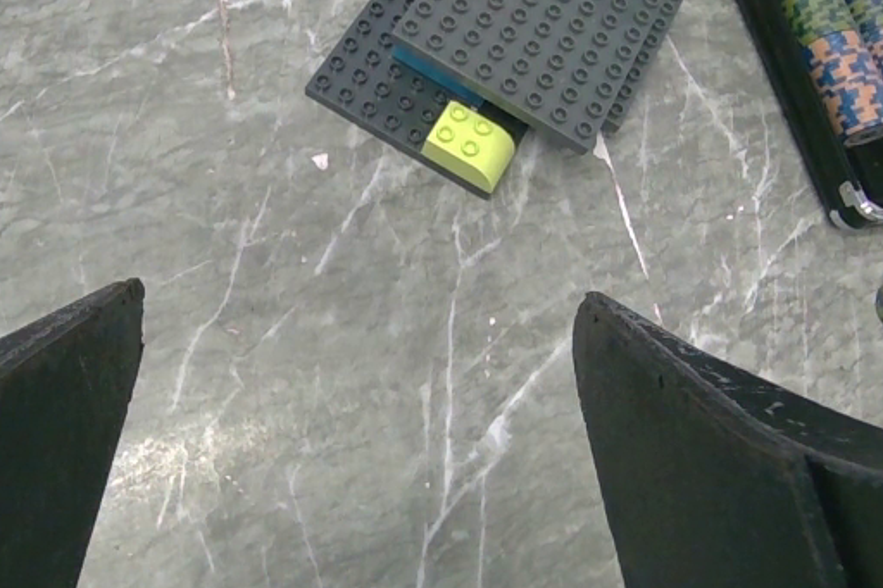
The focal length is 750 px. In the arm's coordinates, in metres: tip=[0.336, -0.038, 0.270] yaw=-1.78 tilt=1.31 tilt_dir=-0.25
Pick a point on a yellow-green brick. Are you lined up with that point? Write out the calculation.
Yellow-green brick: pixel (471, 145)
Going straight down, the gripper lands at: (303, 449)
Error right in the image ≈ 0.085 m
Error up in the image ≈ 0.164 m
Image right, in the arm's axes = (cos(yaw), sin(yaw)) = (cos(-1.78), sin(-1.78)) = (-0.208, -0.978)
Image up, in the arm's axes = (-sin(yaw), cos(yaw)) = (0.978, -0.208)
Move = error right × image right + error up × image up = 0.085 × (-0.208, -0.978) + 0.164 × (0.978, -0.208) = (0.143, -0.117) m
Target = tip + move = (0.336, -0.038) + (0.143, -0.117) = (0.479, -0.155) m
Length of the move = √(0.143² + (-0.117)²) = 0.185 m
Lined up (within 0.02 m)? 0.185 ≥ 0.02, so no
